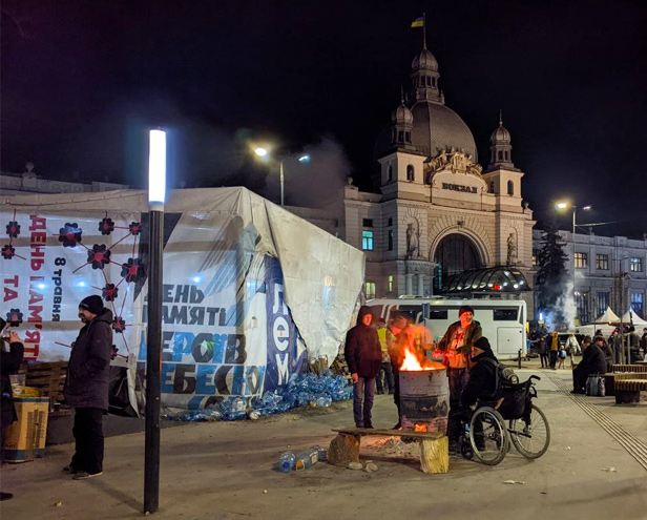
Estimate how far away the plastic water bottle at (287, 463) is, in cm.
712.9
